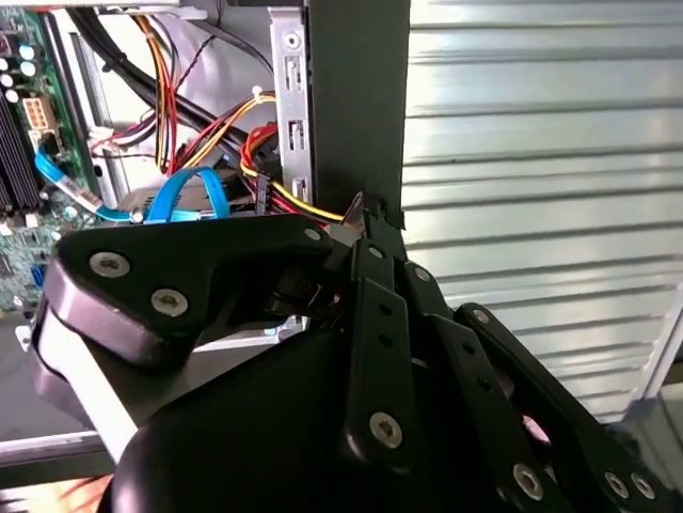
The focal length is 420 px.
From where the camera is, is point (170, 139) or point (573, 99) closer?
point (170, 139)

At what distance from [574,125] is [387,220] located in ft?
0.939

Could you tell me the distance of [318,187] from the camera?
6.80 inches

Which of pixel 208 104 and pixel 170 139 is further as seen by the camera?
pixel 208 104

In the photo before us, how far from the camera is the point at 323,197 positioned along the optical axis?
6.88 inches

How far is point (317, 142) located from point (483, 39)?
0.754ft

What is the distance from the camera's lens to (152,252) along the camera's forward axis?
80 mm

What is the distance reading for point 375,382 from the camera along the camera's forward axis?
7.3 centimetres

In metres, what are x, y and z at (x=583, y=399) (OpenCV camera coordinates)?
(0.309, 0.184, 0.531)

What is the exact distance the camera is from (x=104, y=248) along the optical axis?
0.246 ft

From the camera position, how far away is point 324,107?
158 mm

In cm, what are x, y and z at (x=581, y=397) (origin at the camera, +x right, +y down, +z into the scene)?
(30.5, 18.0, 52.8)

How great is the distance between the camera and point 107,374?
66 millimetres

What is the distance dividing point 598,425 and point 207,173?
0.188 meters

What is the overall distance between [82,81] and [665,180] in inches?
19.87

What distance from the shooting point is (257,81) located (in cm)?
30.2

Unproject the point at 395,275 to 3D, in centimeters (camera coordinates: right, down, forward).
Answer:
(1.7, 0.6, 12.9)

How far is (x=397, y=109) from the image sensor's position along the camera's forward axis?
162 mm

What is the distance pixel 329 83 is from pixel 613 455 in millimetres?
138

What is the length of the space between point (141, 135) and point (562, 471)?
0.294 metres

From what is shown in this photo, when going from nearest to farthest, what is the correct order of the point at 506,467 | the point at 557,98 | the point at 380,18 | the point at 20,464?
1. the point at 506,467
2. the point at 380,18
3. the point at 20,464
4. the point at 557,98

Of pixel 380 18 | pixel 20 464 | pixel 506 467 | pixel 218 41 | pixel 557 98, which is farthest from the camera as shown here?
pixel 557 98
